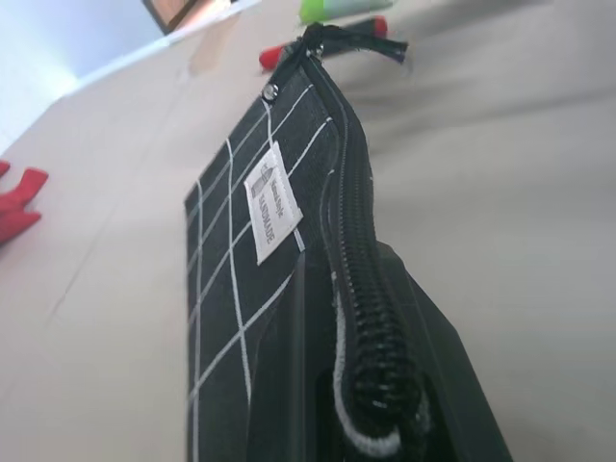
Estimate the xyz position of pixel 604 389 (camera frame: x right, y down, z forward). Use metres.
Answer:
(0.083, 0.045, 0.103)

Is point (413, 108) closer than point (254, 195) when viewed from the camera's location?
No

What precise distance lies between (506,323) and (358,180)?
81 millimetres

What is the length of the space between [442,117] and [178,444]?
0.207 m

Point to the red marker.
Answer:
[274, 56]

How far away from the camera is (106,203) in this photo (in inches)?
13.47

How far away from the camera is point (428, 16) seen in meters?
0.306

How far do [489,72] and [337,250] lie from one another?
0.209m

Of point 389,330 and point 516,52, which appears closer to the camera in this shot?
point 389,330

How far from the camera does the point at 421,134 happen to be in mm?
213

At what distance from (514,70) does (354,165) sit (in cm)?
18.1

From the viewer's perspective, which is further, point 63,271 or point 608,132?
point 63,271

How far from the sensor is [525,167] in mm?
167

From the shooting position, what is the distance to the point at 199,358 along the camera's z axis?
16.7cm

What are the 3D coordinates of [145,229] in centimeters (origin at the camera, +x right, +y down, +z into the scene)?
(-11.9, 0.0, 27.9)

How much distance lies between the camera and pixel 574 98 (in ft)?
0.597

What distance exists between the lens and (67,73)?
81.2 centimetres

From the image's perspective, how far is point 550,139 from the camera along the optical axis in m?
0.172
